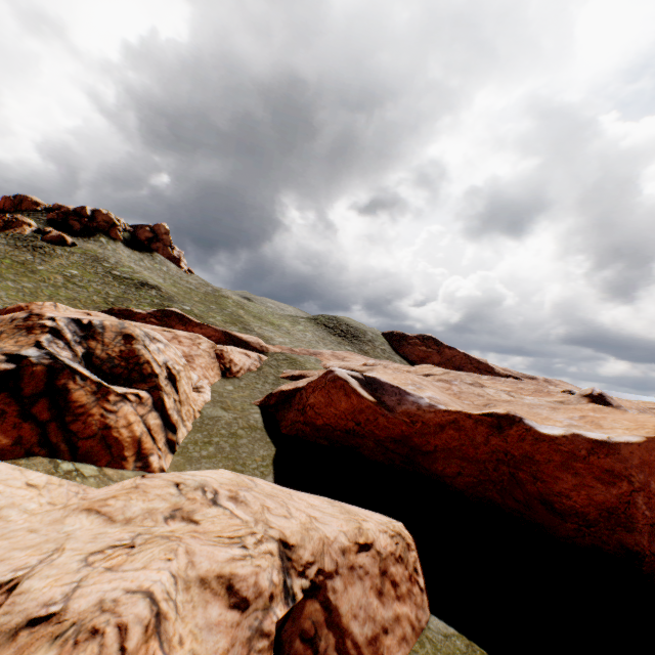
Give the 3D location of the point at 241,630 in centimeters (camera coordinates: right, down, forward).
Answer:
(-208, 730, 788)

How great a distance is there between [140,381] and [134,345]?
87.0 inches

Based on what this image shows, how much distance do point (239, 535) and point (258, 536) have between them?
1.97ft

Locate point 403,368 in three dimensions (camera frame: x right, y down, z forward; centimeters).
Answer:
(786, 428, 3378)

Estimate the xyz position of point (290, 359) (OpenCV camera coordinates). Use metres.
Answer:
(-4.32, 3.73, 37.84)

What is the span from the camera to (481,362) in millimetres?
64812

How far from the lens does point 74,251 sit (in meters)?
49.1

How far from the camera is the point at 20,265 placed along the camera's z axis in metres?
38.6

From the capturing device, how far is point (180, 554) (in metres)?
8.43

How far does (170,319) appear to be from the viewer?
117ft

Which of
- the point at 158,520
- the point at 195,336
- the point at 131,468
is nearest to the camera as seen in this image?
the point at 158,520

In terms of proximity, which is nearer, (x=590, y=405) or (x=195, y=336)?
(x=590, y=405)

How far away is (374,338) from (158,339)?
49.1m

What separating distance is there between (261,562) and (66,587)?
4463 millimetres

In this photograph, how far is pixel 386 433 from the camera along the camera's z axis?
2116cm

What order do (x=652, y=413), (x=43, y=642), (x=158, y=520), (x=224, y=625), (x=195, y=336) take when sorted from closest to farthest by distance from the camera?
(x=43, y=642) < (x=224, y=625) < (x=158, y=520) < (x=195, y=336) < (x=652, y=413)

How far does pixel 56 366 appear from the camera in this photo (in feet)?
45.8

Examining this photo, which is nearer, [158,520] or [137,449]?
[158,520]

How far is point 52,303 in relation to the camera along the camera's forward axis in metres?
24.7

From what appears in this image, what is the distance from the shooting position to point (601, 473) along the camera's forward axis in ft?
56.4

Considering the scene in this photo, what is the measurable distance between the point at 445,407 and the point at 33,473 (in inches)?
752

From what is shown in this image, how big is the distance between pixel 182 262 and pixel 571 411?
71.8 metres

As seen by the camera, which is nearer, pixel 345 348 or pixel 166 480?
pixel 166 480
